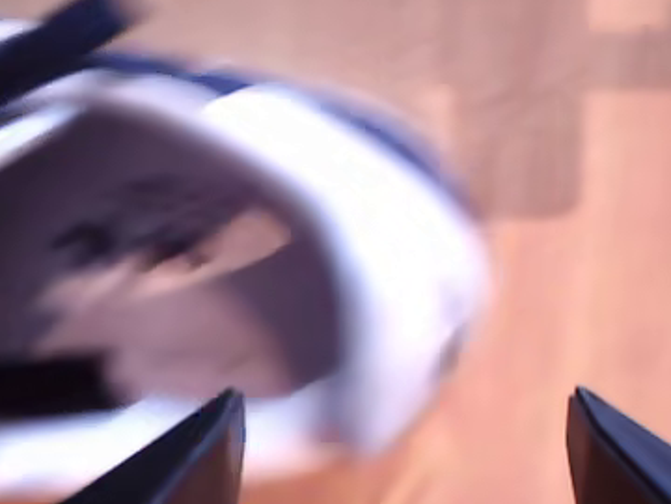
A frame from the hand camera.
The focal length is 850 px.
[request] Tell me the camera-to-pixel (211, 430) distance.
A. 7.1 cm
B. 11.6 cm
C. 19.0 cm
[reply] B
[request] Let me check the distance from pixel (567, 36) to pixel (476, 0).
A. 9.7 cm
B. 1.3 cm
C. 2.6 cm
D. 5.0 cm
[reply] C
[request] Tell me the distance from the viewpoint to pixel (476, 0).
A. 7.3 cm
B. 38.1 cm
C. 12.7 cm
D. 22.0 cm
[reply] D
